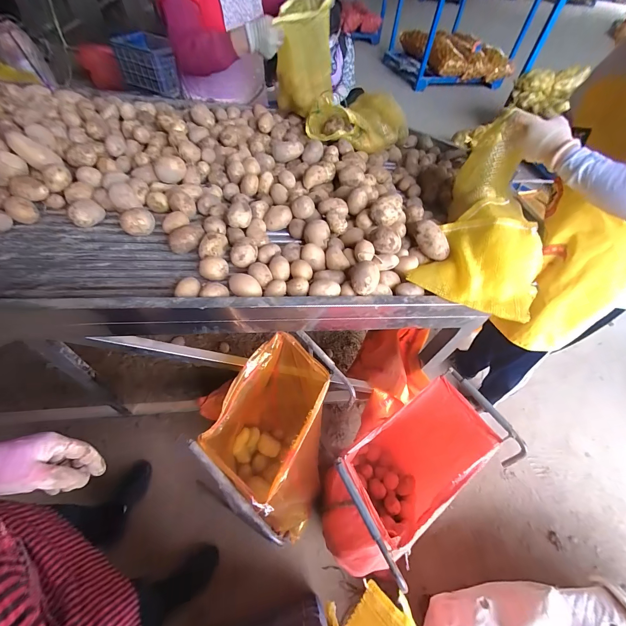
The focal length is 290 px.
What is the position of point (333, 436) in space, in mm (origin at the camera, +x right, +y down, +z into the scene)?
(95, 561, 1339)

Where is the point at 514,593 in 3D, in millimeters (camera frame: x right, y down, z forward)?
(594, 824, 868)

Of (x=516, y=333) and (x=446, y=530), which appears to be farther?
(x=446, y=530)

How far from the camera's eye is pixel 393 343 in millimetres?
1114

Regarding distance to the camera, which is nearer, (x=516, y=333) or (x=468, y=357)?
(x=516, y=333)

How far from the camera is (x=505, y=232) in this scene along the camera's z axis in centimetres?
69.7

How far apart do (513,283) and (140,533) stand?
1430 millimetres

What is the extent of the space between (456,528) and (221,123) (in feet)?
5.940

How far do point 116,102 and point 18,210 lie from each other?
0.644 meters

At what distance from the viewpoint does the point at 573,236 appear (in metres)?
0.751

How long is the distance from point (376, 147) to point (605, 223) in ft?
2.233

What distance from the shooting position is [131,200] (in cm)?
75.0

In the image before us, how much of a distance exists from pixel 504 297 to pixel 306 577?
1.112 metres

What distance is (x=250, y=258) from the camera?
68.0cm

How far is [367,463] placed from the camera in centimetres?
93.6

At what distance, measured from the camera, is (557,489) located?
1252 mm

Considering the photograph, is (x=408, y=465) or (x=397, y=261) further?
(x=408, y=465)

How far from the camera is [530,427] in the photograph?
54.11 inches

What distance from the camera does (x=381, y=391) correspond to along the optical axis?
1.050m

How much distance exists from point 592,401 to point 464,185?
1497 millimetres

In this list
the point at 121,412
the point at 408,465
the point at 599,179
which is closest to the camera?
the point at 599,179

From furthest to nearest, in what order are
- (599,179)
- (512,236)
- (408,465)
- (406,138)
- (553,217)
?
(406,138) → (408,465) → (553,217) → (512,236) → (599,179)

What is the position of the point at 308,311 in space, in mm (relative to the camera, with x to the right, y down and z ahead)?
(-10, -3, 626)
